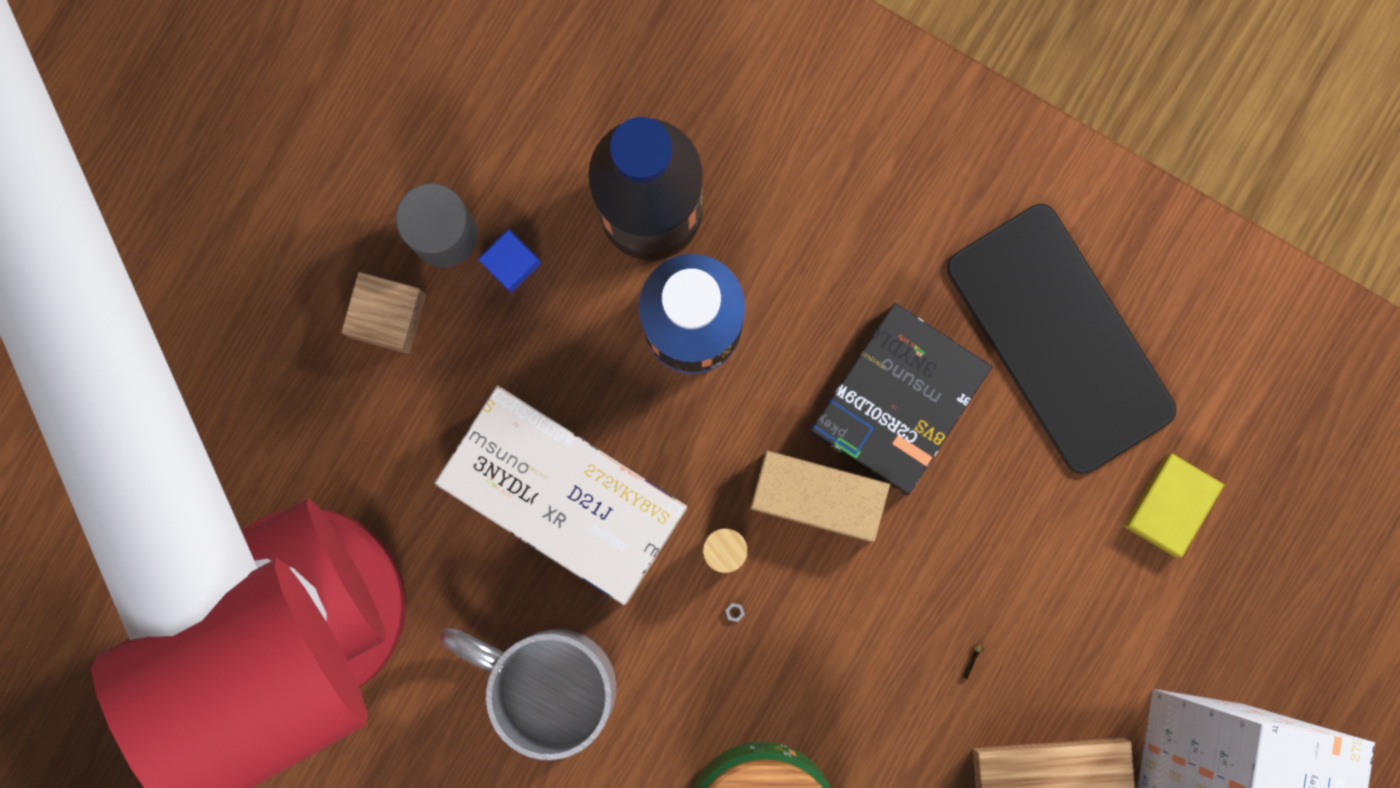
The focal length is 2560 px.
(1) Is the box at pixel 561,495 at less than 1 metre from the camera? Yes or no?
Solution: no
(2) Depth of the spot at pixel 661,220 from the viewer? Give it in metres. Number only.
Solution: 1.34
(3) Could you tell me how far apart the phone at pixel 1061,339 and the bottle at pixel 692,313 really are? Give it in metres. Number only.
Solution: 0.26
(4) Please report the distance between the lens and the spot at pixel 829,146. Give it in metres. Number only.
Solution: 1.49
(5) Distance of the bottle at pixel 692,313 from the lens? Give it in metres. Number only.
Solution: 1.32
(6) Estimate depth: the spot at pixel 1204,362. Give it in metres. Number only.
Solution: 1.48
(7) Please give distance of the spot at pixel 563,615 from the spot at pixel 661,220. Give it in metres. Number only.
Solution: 0.26
